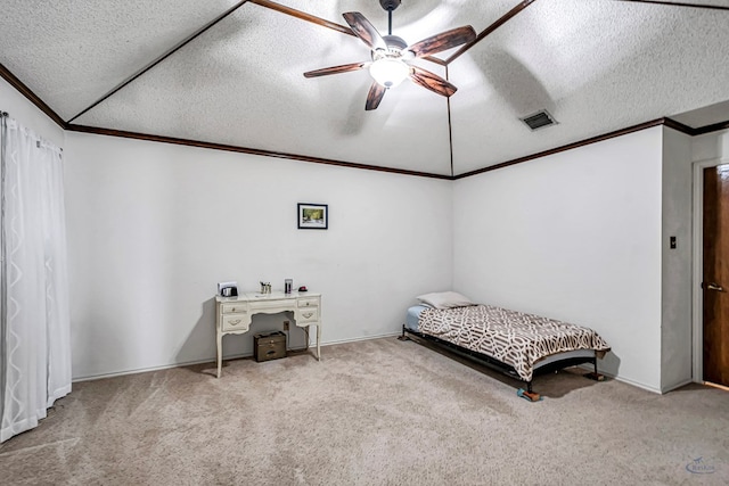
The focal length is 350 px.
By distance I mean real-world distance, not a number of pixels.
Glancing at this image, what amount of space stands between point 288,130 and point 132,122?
4.78 ft

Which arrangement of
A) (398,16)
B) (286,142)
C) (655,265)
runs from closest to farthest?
(398,16)
(655,265)
(286,142)

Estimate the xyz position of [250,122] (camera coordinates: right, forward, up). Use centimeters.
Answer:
(-115, 353, 121)

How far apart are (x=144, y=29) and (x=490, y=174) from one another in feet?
13.6

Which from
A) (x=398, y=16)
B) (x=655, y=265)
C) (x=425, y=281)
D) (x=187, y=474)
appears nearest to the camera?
(x=187, y=474)

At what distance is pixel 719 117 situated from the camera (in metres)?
3.06

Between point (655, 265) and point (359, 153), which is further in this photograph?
point (359, 153)

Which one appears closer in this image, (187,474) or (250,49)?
(187,474)

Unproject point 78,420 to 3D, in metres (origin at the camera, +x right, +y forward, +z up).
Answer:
(-2.11, 2.59, -1.31)

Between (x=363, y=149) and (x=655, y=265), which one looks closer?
(x=655, y=265)

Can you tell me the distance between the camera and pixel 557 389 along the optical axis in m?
3.17

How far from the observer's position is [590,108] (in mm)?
3166

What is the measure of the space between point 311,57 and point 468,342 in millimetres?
2982

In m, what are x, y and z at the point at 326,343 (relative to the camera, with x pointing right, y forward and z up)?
(-0.49, 4.52, -1.29)

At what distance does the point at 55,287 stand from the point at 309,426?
2322mm

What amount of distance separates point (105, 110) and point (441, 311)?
4.04 m

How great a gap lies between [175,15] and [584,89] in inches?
123

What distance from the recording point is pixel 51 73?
246 centimetres

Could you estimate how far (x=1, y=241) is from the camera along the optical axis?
2283 mm

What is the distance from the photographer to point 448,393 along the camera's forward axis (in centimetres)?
310

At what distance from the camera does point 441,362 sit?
12.8ft

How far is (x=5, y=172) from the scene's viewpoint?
7.58 ft

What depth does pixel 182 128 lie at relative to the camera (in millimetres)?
3520
